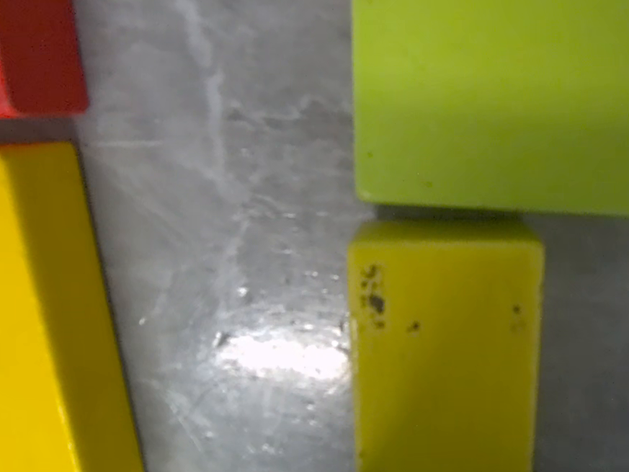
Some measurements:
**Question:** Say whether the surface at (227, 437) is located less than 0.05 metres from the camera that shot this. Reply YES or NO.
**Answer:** NO

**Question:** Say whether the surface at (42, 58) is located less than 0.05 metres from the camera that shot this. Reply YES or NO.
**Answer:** NO

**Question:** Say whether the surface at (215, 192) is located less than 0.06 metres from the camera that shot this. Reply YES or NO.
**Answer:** NO

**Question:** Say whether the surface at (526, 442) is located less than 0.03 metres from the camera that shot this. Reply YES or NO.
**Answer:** NO

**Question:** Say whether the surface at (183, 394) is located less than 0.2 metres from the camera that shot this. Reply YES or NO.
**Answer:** YES

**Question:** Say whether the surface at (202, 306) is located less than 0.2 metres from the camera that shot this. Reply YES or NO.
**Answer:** YES

